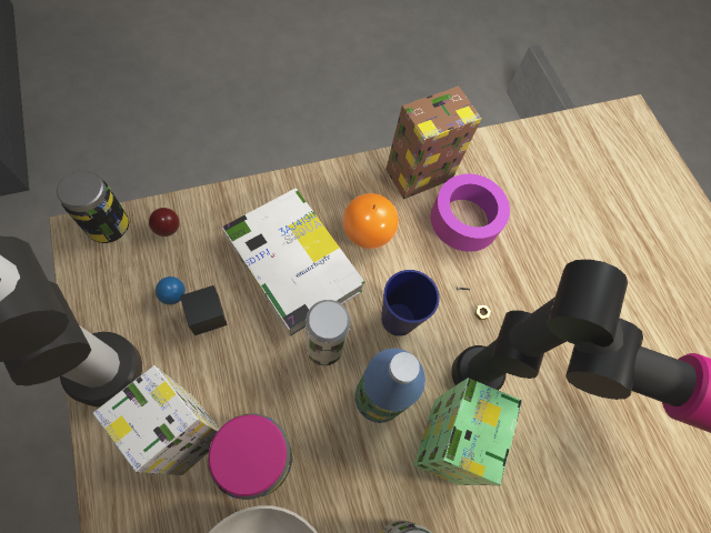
Checking: how far is the cube at (203, 310) from my camera right now (mm)? A rough figure will do. Spell it out. six hundred seventy-six millimetres
From this vantage point, how far off is the book at (292, 259) (mm)? A rough figure will do. Spell it out. seven hundred twenty-eight millimetres
The box at (158, 424) — depth (mm)? A rough figure will do. Spell it out. four hundred seventy-eight millimetres
Give me the range from the camera to point (137, 454). (Unit: mm) A rough figure will do. Spell it out. four hundred sixty-six millimetres
Which of point (57, 508) and the cup at (408, 301) is at the front, depth-wise? the cup at (408, 301)
